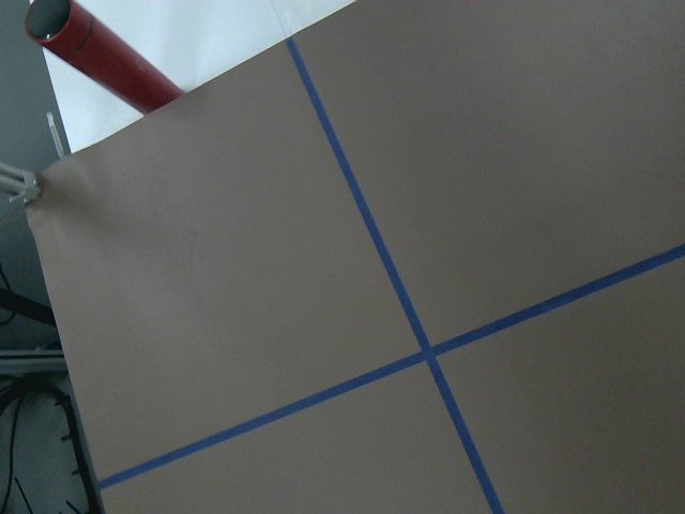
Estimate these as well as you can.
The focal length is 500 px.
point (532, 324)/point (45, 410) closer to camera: point (532, 324)
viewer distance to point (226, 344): 0.54 meters
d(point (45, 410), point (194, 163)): 1.18 meters
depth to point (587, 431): 0.45 meters
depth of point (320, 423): 0.51 meters
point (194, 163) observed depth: 0.59 meters
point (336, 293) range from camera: 0.52 meters
